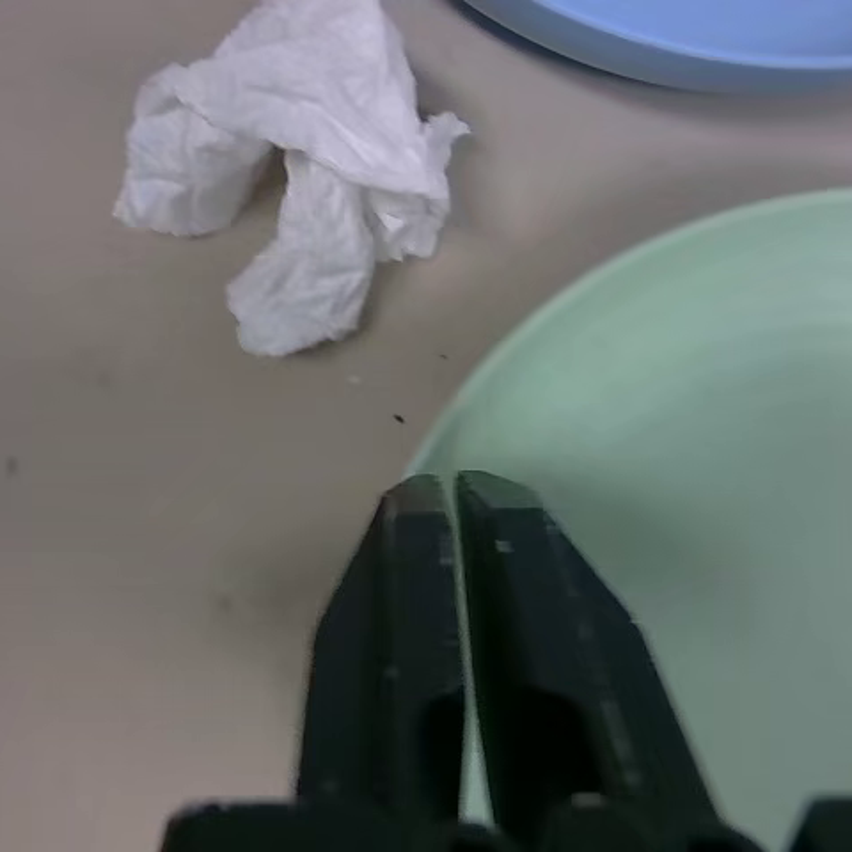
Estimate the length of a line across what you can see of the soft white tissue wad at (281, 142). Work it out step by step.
Real span ≈ 4.6 cm
Opposite edges: (202, 60), (394, 260)
Span in the image = √((394 − 202)² + (260 − 60)²) = 277 px
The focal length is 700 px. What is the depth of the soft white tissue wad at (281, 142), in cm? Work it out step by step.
Depth = focal length × real span ÷ span in the image = 700 × 4.6 ÷ 277 = 11.6 cm
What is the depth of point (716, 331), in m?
0.120
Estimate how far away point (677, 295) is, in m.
0.117
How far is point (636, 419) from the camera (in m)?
0.118
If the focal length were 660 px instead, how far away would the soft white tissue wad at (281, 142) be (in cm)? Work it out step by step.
Depth = focal length × real span ÷ span in the image = 660 × 4.6 ÷ 277 = 11.0 cm
